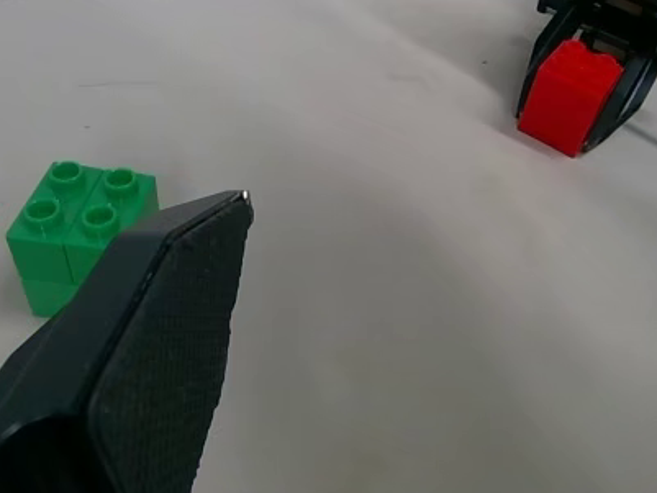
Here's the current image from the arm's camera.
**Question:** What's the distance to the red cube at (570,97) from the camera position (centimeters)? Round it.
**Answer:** The camera is 29 cm from the red cube at (570,97).

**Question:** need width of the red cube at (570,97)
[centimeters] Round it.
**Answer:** Close to 3 cm.

